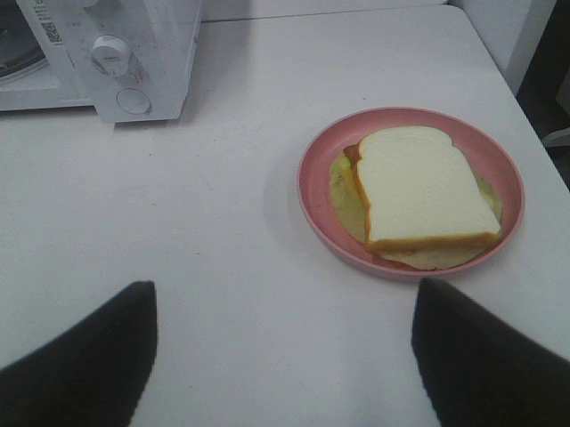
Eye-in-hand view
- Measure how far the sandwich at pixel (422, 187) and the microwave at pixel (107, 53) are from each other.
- Best guess: 324 millimeters.
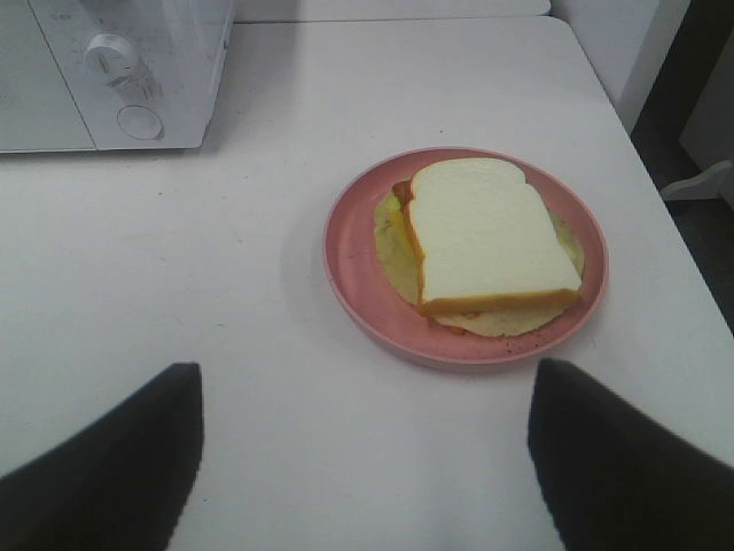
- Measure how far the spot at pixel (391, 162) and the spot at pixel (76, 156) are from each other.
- Best guess: 293 millimeters.
